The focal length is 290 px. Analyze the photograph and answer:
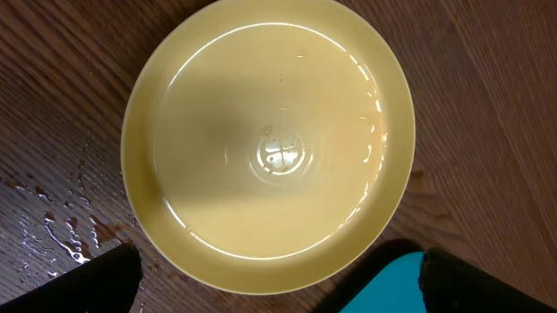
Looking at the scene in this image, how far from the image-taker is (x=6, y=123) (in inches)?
6.14

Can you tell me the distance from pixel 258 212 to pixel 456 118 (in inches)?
7.63

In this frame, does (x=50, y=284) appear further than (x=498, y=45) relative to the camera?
No

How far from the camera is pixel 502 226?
12.14 inches

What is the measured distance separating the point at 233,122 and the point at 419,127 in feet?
0.52

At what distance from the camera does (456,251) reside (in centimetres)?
29.4

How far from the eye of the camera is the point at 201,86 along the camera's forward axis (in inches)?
7.05

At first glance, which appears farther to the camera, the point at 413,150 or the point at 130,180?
the point at 413,150

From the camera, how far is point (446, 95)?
246mm

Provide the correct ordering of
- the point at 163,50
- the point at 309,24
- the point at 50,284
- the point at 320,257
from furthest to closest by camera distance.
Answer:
1. the point at 320,257
2. the point at 309,24
3. the point at 163,50
4. the point at 50,284

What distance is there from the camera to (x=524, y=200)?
12.24 inches

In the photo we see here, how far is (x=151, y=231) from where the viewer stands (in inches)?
6.72

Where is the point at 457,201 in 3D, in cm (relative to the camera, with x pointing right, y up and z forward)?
(17.5, -4.4, 27.8)

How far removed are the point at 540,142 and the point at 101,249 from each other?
412 millimetres

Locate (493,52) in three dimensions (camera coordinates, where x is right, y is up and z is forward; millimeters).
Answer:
(190, 92, 252)

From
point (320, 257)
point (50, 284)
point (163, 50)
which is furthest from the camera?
point (320, 257)

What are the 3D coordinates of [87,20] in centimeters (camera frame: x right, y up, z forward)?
(-10.4, 7.4, 15.7)

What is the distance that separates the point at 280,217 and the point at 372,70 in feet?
0.41

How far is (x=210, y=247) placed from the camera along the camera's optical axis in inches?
7.89

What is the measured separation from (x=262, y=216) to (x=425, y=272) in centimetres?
13.2

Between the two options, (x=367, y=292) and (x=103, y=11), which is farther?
(x=367, y=292)

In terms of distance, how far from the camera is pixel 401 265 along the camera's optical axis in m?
0.26

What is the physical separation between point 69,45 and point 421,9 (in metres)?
0.24
